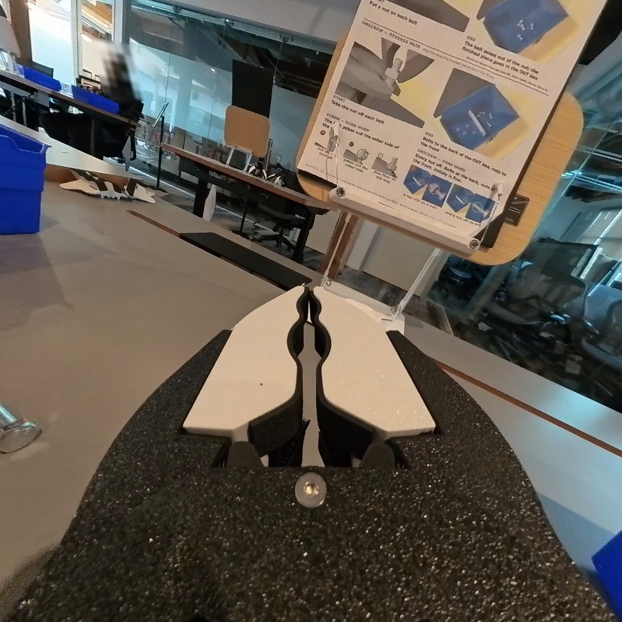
Question: How much farther from the viewer is the spot at (263, 169) than the spot at (487, 159)? Tell me briefly.
Answer: Looks like 1.90 metres.

Question: what depth is the instruction board located at (437, 118) at
Tell me briefly.
Answer: Depth: 0.34 metres.

Question: Find the distance between the spot at (502, 293) and the camera. Tell me briefly.
Answer: Looks like 2.97 metres.

Question: Depth to the spot at (480, 305), please. Tell me briefly.
Answer: Around 3.02 metres.

